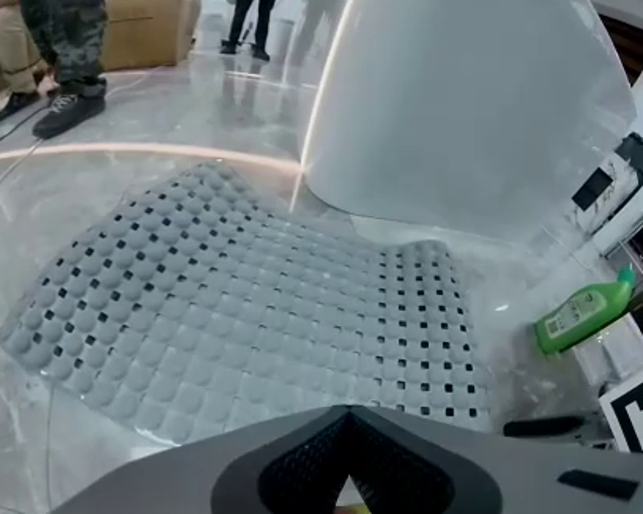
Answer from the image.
How far into the scene is the surface at x=366, y=79, counting from the camera in inches? Answer in a sentence. The surface at x=366, y=79 sits about 12.2 in away.
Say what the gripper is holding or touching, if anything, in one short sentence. The gripper doesn't appear to be holding anything.
What is the depth value of the surface at x=509, y=196 in inches? Tell me briefly. Maybe 18.5 in.
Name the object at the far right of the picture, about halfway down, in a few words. A green plastic bottle
Depth difference? the surface at x=457, y=279 vs. the surface at x=273, y=409. I need it in inches. Answer in a sentence. Depth difference is 5.3 in.
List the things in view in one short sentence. In view are a bumpy grey mat with holes, a green bottle, a large curved white panel, a cardboard box, a shiny floor and the legs of some people.
distance camera the mat at x=256, y=308
I need it in inches. Tell me briefly. Roughly 10.7 in.
